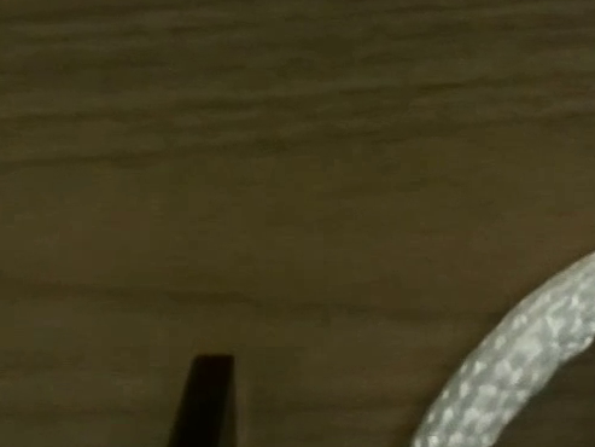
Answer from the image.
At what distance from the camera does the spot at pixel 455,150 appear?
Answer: 16.3 cm.
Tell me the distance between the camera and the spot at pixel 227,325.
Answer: 17.2 cm.
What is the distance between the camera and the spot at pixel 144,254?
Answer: 16.7 cm.
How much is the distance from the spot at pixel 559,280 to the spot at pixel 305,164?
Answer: 5.3 cm.
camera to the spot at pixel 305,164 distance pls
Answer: 16.3 cm.
